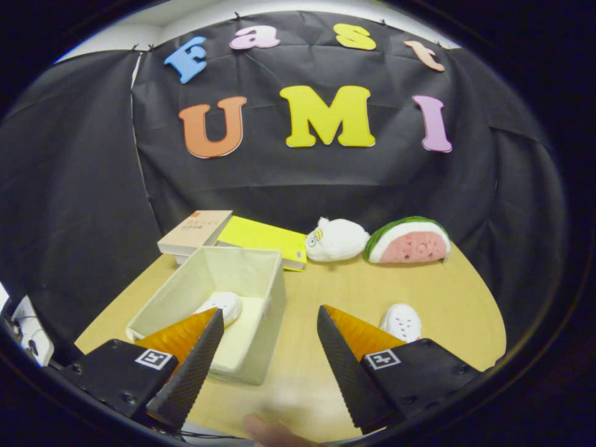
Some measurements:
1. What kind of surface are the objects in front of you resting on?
A light wood-colored tabletop
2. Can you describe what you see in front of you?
Between my two gripper fingers I see a table holding a pale open bin, some books, a white plush toy, a watermelon slice plush and white rounded objects, one of them inside the bin. Behind the table hangs a dark cloth with large colorful letters on it. A bit of someone's hand seems to show at the bottom edge.
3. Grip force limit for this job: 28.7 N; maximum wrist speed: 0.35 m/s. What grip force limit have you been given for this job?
My grip force limit for this job is 28.7 N.
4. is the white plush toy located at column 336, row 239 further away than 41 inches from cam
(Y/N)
N.
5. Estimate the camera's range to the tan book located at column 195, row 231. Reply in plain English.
22 inches.
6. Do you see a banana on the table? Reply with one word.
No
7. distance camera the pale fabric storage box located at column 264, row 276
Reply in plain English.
17 inches or so.
